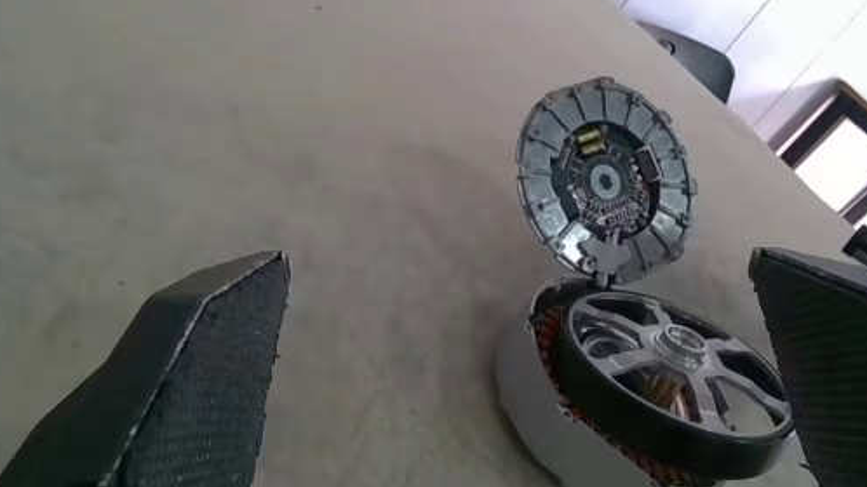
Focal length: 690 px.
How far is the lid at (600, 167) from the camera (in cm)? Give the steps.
True span ≈ 8.0 cm
Edges: (573, 85), (637, 277)
Apparent span = √((637 − 573)² + (277 − 85)²) = 202 px
Distance = focal length × true span / apparent span = 690 × 8.0 / 202 = 27.3 cm
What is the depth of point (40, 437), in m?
0.061
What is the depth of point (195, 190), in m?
0.229
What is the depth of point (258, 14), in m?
0.336
